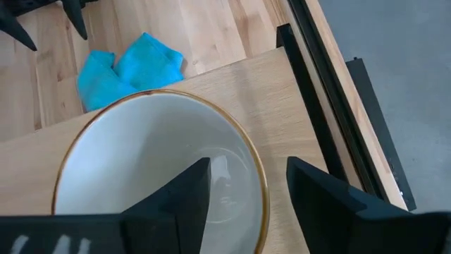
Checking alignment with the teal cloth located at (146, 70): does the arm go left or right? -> left
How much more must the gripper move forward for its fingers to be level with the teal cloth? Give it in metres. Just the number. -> 0.296
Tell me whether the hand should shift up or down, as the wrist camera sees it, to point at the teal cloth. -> up
